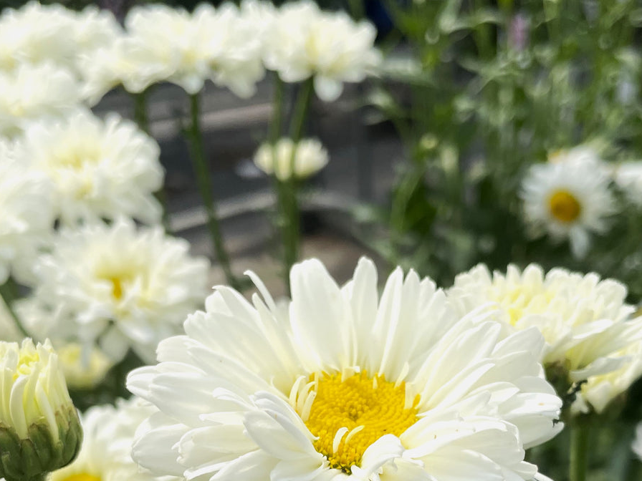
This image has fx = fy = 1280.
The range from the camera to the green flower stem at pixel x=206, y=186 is 0.514 m.
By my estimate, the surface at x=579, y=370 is 0.288 m from the camera.
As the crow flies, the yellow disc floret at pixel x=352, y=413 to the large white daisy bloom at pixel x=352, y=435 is 0.009 m.
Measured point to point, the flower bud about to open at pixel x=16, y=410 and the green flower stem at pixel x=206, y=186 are 0.287 m apart.
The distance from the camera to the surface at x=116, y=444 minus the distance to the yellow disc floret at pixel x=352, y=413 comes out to 0.094 m.
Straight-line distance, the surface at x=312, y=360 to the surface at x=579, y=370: 0.063 m.
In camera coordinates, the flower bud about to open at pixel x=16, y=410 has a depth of 0.241 m.
